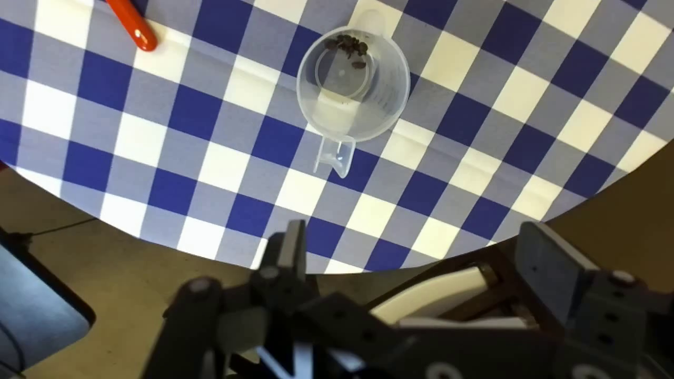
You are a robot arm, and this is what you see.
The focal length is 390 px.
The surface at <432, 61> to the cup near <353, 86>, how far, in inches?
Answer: 3.1 in.
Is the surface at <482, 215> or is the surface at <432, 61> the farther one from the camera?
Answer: The surface at <482, 215>.
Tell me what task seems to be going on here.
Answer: The gripper seems to be near a clear cup holding small dark pieces, perhaps to pick it up or pour it out.
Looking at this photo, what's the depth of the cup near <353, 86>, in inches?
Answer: 14.6 in.
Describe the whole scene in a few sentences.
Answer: A clear plastic cup with a handle and a few small dark pieces inside stands on a table covered with a blue and white checkered cloth. The end of a red-orange object lies near the top left, and dark gripper parts fill the bottom of the view. Beyond the table's curved edge are a brownish floor, a dark-edged grey object on the left and part of what looks like a chair.
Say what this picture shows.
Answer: It shows a view from above of a see-through cup with dark bits in it on a checkered tablecloth, with a black gripper in the foreground.
